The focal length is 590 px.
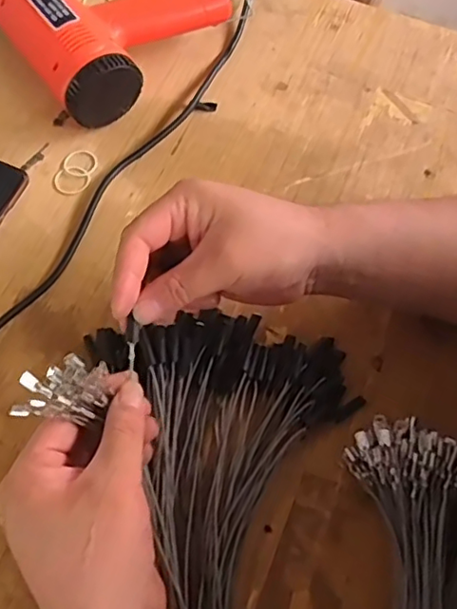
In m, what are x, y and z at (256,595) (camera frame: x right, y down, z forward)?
(0.014, 0.171, 0.400)

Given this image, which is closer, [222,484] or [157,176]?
[222,484]

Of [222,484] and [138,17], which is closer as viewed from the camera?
[222,484]

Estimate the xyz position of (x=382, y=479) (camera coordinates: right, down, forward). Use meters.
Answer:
(0.095, 0.104, 0.405)

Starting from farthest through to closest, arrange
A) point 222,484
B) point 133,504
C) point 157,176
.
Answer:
point 157,176, point 222,484, point 133,504

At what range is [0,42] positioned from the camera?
0.535 meters

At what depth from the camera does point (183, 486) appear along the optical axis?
41.0 cm

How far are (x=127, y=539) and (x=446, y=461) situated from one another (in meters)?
0.200

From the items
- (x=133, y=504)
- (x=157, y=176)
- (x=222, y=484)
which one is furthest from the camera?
(x=157, y=176)

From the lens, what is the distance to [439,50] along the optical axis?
0.584 metres

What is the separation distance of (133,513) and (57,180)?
0.290 m

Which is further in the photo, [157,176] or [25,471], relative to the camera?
[157,176]

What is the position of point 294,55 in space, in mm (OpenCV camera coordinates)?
(64, -250, 560)

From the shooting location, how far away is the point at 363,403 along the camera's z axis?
44.0 centimetres

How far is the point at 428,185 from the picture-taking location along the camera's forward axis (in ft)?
1.697

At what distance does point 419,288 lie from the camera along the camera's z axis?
1.354 feet

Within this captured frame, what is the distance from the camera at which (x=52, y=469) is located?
1.069 feet

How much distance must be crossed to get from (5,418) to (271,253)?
0.222 m

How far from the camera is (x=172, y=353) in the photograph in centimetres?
41.5

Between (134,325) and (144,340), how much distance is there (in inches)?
1.85

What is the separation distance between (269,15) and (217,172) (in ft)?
0.681

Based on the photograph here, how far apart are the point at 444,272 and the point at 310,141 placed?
0.183m

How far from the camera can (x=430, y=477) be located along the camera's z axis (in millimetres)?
390
